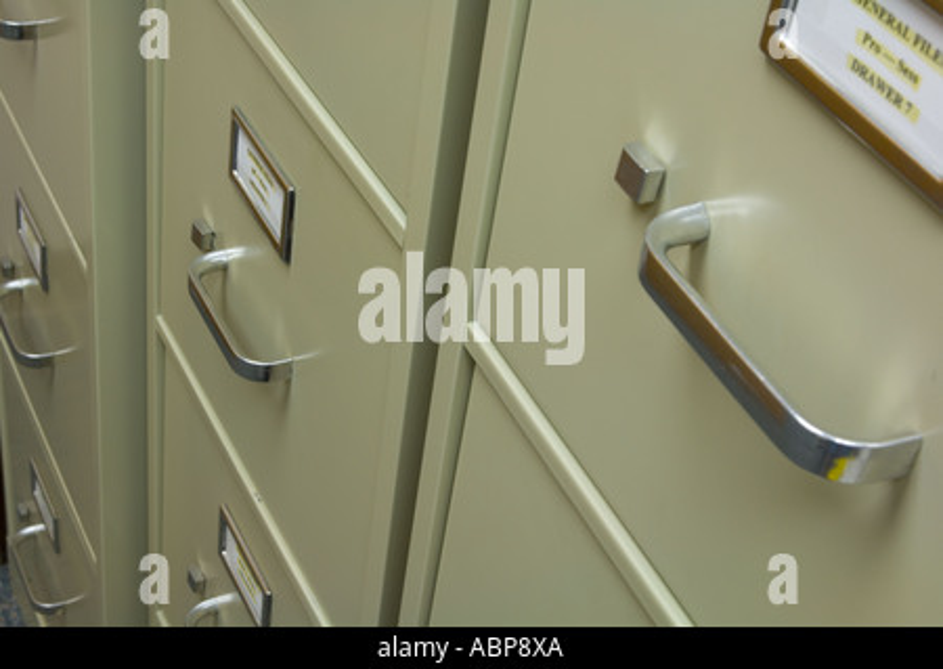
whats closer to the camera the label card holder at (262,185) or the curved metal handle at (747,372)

The curved metal handle

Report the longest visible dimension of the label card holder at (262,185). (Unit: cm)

~8.1 centimetres

